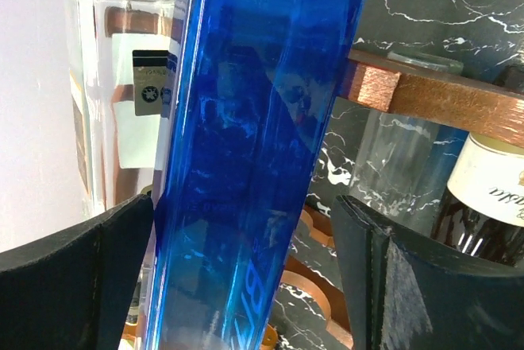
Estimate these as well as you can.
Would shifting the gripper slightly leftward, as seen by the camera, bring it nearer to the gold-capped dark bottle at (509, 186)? no
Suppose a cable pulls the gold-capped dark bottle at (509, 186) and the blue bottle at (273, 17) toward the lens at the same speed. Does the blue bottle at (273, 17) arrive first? yes
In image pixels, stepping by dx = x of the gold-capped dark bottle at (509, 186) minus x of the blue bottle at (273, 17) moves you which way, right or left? right
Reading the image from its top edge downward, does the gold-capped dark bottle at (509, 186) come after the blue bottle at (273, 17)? yes
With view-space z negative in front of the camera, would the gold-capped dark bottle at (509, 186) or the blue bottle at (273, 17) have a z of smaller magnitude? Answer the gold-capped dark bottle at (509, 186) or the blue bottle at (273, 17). the blue bottle
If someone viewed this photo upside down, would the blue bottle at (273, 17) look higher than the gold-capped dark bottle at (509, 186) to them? no
